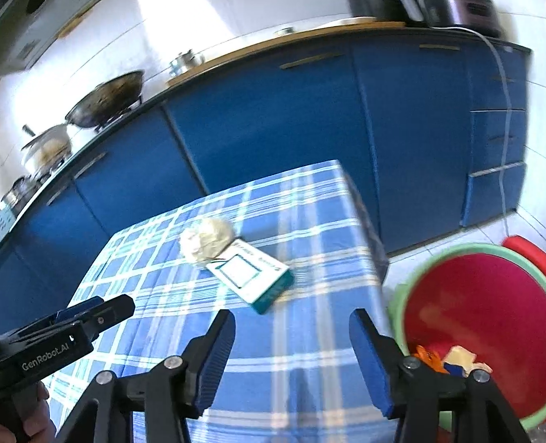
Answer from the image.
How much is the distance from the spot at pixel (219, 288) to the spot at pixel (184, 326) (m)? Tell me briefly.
distance from the spot at pixel (219, 288) to the spot at pixel (184, 326) is roughly 0.057 m
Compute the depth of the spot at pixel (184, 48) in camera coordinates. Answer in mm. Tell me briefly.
The spot at pixel (184, 48) has a depth from the camera of 830 mm.
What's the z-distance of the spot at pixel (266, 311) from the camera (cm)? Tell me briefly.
Along the camera's viewing axis, the spot at pixel (266, 311) is 21.5 cm out.
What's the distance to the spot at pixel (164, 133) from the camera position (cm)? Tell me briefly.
From the viewpoint of this photo, the spot at pixel (164, 133) is 56.7 cm away.
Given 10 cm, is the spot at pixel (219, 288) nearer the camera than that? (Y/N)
N
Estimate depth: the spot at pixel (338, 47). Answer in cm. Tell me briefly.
Relative to the camera, the spot at pixel (338, 47) sits at a depth of 47.5 cm.
